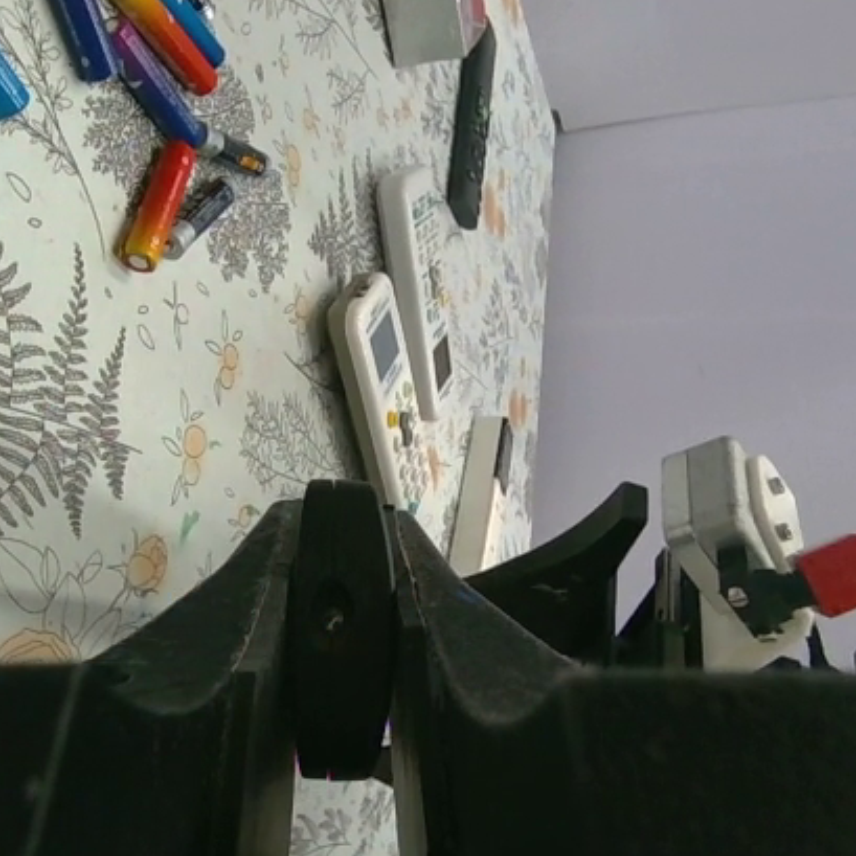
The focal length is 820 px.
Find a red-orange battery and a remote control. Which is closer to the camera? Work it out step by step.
Red-orange battery: at (143, 248), depth: about 23.0 cm
Remote control: at (407, 210), depth: about 39.8 cm
Compare the depths: 23.0 < 39.8
Answer: red-orange battery
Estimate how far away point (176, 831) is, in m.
0.055
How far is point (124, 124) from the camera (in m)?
0.234
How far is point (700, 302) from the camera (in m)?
0.845
